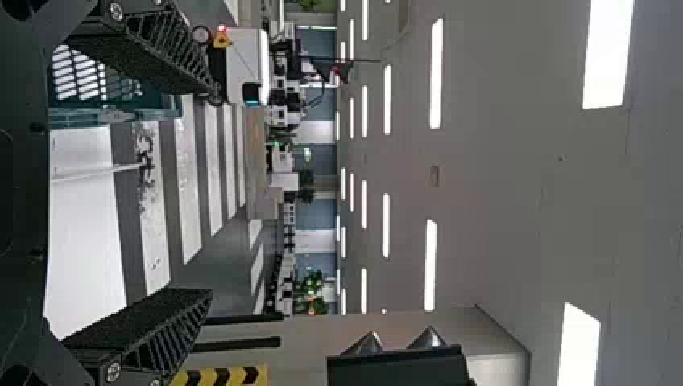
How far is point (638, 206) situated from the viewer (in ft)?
5.56

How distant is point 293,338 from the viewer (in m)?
2.79

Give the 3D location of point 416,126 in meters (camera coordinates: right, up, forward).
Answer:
(1.072, 0.938, 5.018)

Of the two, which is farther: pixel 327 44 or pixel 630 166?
pixel 327 44

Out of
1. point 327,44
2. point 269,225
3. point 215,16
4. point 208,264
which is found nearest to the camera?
point 208,264

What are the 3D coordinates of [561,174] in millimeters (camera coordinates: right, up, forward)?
(1397, 108, 2206)

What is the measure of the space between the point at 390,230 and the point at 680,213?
16.807ft

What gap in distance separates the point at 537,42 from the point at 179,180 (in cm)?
298.1

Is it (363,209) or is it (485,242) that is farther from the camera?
(363,209)

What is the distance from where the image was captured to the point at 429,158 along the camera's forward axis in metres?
4.52

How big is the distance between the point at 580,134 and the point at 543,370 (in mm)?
1625

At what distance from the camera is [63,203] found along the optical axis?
47.1 cm

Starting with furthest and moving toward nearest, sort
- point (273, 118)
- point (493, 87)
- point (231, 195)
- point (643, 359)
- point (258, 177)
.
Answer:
point (273, 118)
point (258, 177)
point (231, 195)
point (493, 87)
point (643, 359)

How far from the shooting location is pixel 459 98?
362.7 cm

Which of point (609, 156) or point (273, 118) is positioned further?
point (273, 118)

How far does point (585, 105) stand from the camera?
6.547 feet

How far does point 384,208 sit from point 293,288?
5.00 metres

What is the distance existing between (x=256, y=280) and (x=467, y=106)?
19.002ft

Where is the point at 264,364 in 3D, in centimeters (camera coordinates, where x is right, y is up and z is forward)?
(-53.1, -120.1, 240.6)

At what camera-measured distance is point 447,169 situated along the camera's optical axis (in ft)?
13.09

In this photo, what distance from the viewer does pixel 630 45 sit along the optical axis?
1714 mm

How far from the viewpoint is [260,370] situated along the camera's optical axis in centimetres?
235.6

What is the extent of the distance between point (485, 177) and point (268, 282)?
7.79m
